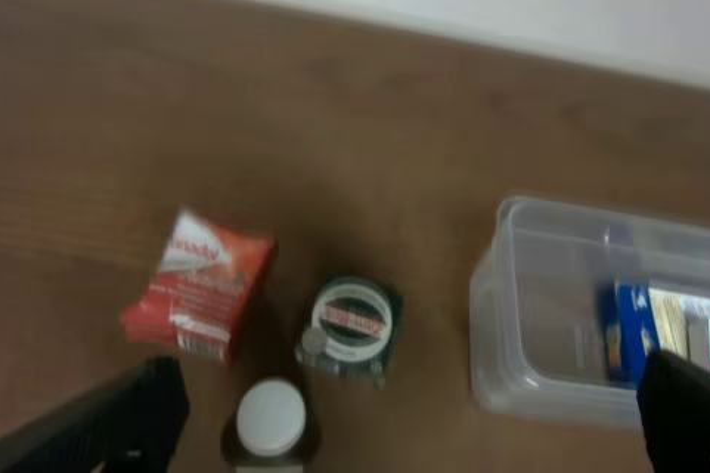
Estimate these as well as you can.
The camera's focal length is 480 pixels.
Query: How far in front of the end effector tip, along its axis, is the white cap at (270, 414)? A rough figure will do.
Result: About 8 centimetres.
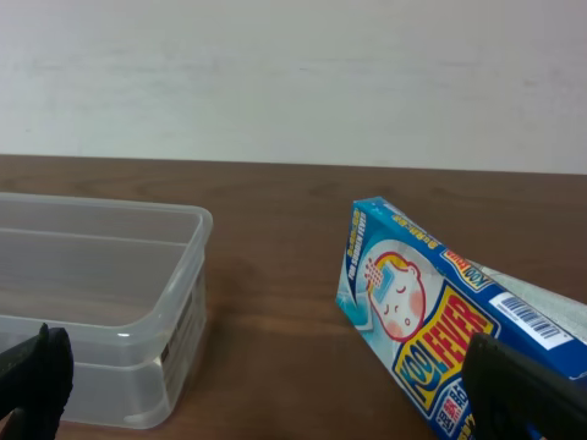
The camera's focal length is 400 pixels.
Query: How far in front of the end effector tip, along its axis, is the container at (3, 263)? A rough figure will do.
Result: About 22 centimetres.
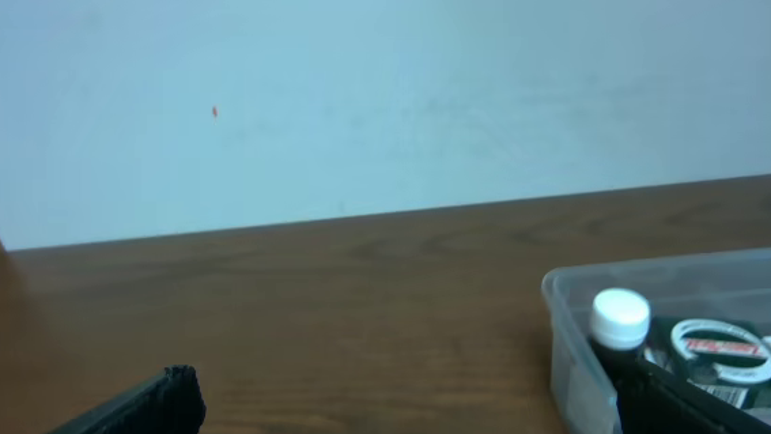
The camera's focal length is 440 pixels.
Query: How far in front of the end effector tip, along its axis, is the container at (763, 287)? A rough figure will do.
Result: About 20 centimetres.
